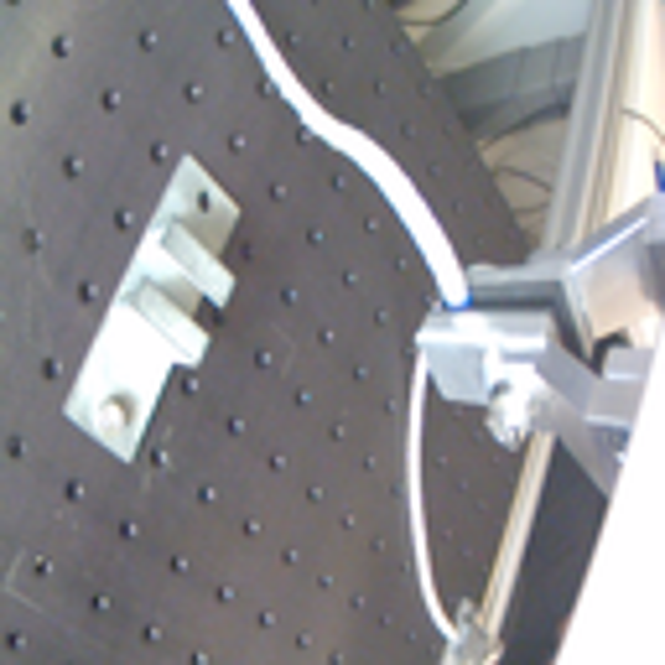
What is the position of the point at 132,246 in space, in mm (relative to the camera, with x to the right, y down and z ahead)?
(-73, -25, 196)

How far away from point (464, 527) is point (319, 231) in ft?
0.546

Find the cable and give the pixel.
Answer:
(366, 153)

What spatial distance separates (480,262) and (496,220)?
26mm

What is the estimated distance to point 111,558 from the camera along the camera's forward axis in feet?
0.633

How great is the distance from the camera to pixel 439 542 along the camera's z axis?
30.6 centimetres

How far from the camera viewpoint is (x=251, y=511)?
0.230m

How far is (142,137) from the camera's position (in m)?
0.197

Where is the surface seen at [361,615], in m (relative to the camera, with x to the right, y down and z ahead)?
(0.016, 0.108, 0.271)

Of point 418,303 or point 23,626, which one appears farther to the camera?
point 418,303

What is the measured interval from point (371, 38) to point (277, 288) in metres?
0.112

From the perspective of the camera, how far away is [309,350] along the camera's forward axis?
9.71 inches

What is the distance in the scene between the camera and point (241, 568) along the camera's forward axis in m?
0.228

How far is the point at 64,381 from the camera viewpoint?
0.182 meters

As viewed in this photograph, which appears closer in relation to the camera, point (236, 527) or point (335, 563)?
point (236, 527)

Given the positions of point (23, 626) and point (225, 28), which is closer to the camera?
point (23, 626)

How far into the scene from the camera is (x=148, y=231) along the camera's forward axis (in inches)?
7.84

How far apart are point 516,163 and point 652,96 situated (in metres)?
0.706
